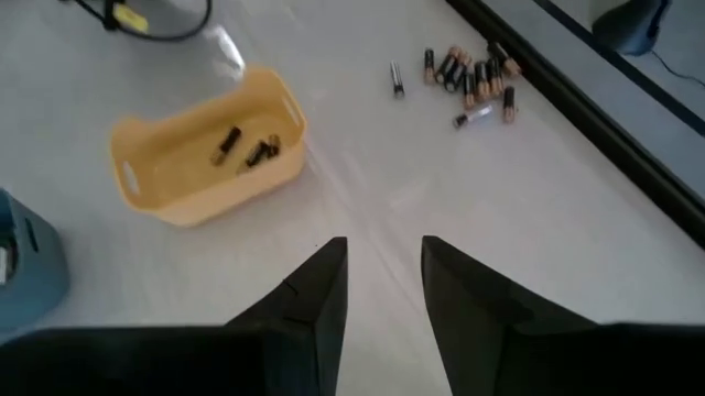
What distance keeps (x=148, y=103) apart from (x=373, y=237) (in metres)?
0.284

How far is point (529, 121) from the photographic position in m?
0.370

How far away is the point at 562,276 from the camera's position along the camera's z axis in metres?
0.303

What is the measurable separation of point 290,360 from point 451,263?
49 millimetres

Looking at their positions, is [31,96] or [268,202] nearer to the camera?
[268,202]

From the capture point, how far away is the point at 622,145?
0.340 meters

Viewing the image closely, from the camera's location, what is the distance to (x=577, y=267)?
306 millimetres

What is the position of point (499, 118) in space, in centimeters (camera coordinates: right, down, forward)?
(15.3, -8.4, 37.3)

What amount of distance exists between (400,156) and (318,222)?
10.4cm

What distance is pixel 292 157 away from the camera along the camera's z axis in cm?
29.7

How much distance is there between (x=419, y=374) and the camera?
272 millimetres

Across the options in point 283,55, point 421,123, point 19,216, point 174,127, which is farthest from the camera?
point 283,55

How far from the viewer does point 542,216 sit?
0.326 metres

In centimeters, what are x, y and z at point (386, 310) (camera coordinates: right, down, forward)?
(2.7, 9.2, 29.2)

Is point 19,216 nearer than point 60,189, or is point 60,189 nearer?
point 19,216

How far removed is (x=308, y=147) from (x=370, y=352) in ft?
0.648

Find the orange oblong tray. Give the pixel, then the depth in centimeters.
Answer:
(209,165), 34.6 centimeters

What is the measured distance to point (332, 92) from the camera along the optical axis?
1.274ft
